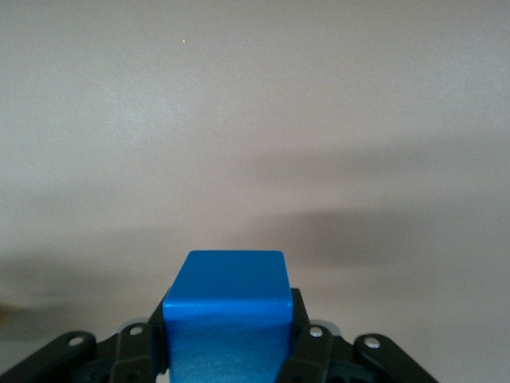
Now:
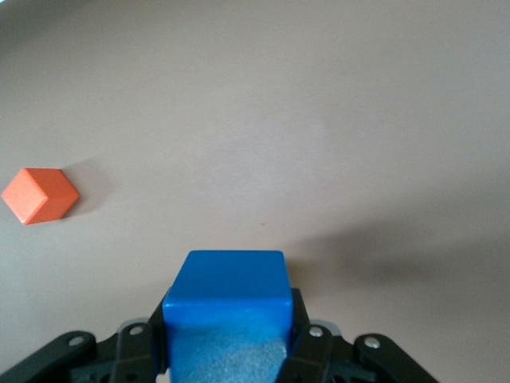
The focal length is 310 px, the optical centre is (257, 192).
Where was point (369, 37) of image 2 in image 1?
[88, 118]
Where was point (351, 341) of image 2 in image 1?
on the gripper
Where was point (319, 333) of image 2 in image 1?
on the gripper
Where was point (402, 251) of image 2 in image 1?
[98, 319]
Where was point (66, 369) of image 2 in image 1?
on the gripper
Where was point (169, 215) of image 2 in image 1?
out of view
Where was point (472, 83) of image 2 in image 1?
[172, 191]
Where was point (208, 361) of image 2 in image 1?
moved
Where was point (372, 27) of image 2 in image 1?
[92, 109]
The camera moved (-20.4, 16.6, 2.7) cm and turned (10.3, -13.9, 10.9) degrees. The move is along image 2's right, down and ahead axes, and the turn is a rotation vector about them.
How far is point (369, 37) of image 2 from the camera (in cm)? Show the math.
Match in image 1: (88, 118)
Lens distortion: small
Without the rotation = (88, 118) rotated by (-10.3, 13.9, -10.9) degrees = (173, 202)
Shift in x = 173 − 369 = -196 px
Pixels from centre = 173 − 257 = -84 px
Depth = (focal length × move right − pixels from centre × move ahead) / shift = (310 × (-20.4) − (-84) × 2.7) / (-196) = (-6324 − (-226.8)) / (-196) = -6097.2 / (-196) = 31.1 cm
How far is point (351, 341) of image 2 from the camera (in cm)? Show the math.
Match in image 1: it moves with the camera, so can't triangulate
Depth by eye ≈ 32.5 cm
